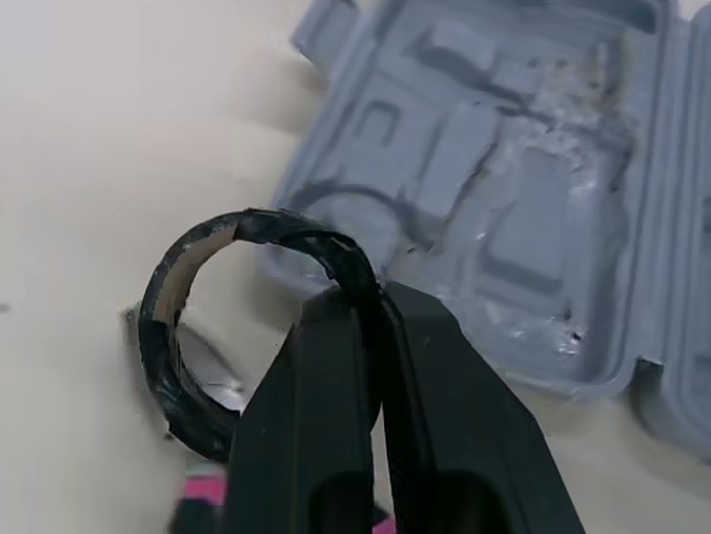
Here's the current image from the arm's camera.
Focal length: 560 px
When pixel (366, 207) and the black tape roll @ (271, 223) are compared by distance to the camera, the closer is the black tape roll @ (271, 223).
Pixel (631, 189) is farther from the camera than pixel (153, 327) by one hundred sixteen millimetres.
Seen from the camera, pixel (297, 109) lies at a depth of two hundred seventeen millimetres.
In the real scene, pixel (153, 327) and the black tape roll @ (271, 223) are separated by twenty-five millimetres, point to point.
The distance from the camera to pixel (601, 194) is two hundred one millimetres.
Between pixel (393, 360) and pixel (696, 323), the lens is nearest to pixel (393, 360).
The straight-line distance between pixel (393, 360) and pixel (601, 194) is one hundred fifty-four millimetres.
